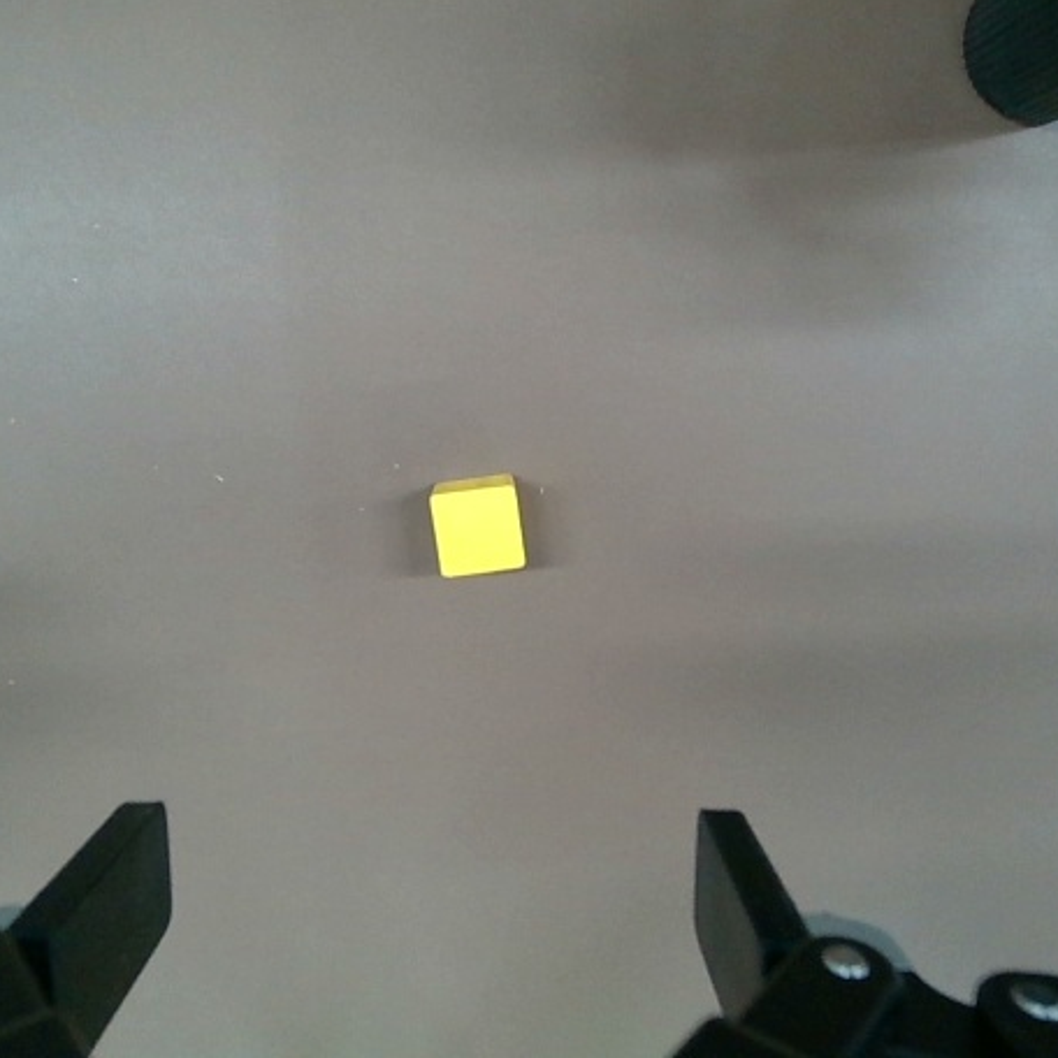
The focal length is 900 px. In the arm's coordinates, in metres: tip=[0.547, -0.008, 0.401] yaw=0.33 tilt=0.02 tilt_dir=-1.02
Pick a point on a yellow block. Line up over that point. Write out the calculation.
Yellow block: at (476, 527)
Going straight down, the gripper lands at: (471, 523)
Error right in the picture ≈ 0.002 m
Error up in the picture ≈ -0.003 m
Picture right, in the arm's axes = (cos(yaw), sin(yaw)) = (cos(0.33), sin(0.33)) = (0.946, 0.324)
Picture up, in the arm's axes = (-sin(yaw), cos(yaw)) = (-0.324, 0.946)
Move = error right × picture right + error up × picture up = 0.002 × (0.946, 0.324) + (-0.003) × (-0.324, 0.946) = (0.003, -0.002) m
New position = tip + move = (0.547, -0.008) + (0.003, -0.002) = (0.550, -0.010) m
Length of the move = √(0.003² + (-0.002)²) = 0.004 m
Lined up already (within 0.02 m)? 0.004 < 0.02, so yes
